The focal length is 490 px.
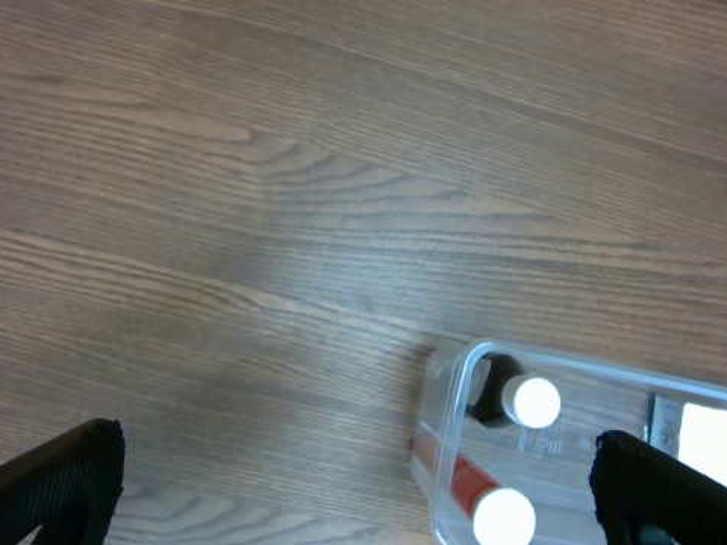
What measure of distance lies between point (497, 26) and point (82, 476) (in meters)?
0.47

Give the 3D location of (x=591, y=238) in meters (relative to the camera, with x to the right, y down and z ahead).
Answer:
(0.202, -0.030, 0.439)

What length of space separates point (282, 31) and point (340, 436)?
33.2 cm

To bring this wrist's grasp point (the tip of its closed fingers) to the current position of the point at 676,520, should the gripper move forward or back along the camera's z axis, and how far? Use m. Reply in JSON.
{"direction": "back", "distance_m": 0.023}

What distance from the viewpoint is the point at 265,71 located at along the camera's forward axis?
0.40 m

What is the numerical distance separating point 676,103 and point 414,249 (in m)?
0.29

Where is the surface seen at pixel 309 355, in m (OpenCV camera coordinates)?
(-0.043, 0.065, 0.388)

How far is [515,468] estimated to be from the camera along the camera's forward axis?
41.0 cm

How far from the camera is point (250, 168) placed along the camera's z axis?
390 millimetres

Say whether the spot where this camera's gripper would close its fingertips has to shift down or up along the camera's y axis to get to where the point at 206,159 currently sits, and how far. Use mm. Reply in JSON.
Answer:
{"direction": "up", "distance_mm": 122}

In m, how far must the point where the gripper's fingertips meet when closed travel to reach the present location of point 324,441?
0.31

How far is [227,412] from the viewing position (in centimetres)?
37.4

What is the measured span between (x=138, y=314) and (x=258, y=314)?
0.292 feet

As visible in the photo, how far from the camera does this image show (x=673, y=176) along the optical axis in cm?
45.9

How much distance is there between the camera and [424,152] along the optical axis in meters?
0.42

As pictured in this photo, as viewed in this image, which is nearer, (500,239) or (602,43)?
(500,239)

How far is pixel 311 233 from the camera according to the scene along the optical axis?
0.40 m

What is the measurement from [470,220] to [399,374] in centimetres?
14.3

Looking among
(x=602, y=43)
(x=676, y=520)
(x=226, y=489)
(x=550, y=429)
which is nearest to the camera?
(x=676, y=520)

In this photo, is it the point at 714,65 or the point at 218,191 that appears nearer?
the point at 218,191

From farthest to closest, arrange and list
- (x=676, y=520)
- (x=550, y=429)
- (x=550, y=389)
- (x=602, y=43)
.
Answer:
(x=602, y=43) → (x=550, y=429) → (x=550, y=389) → (x=676, y=520)

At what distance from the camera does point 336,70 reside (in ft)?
1.34

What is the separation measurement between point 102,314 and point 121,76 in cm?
18.4

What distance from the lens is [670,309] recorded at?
0.45 metres

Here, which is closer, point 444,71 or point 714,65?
point 444,71

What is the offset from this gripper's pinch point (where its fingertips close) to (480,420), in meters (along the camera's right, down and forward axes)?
(0.084, 0.069, 0.247)

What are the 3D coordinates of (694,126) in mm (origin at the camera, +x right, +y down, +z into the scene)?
(313, -139, 467)
